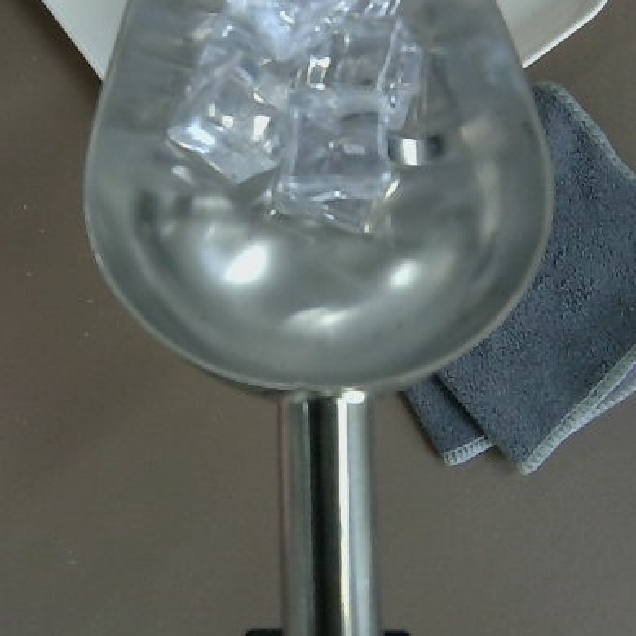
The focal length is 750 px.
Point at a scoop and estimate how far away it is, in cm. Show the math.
Position in the image: (320, 317)
Endpoints: (100, 264), (535, 264)
Span in the image = 535 - 100 = 435 px
True span ~ 8.9 cm
Distance = focal length * true span / span in the image = 750 * 8.9 / 435 = 15.3 cm
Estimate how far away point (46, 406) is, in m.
0.312
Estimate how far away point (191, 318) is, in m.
0.149
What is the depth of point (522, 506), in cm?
30.2
